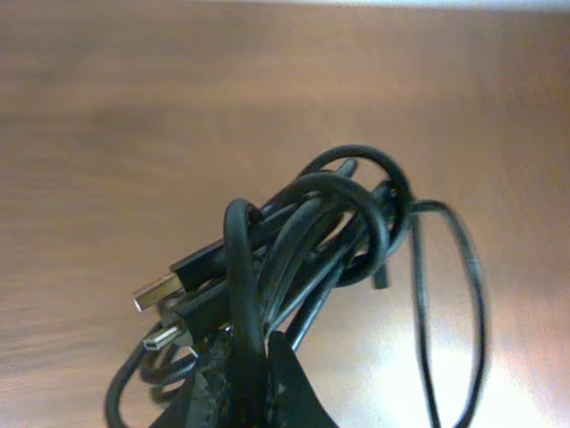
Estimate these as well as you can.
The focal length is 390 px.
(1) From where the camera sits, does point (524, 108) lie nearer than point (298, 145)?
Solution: no
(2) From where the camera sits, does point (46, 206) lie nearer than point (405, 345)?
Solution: yes
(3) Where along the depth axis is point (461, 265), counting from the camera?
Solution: 51.3 cm
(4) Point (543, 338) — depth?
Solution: 52.9 cm
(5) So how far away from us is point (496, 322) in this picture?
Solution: 51.5 cm
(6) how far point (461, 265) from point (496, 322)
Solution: 8.7 cm
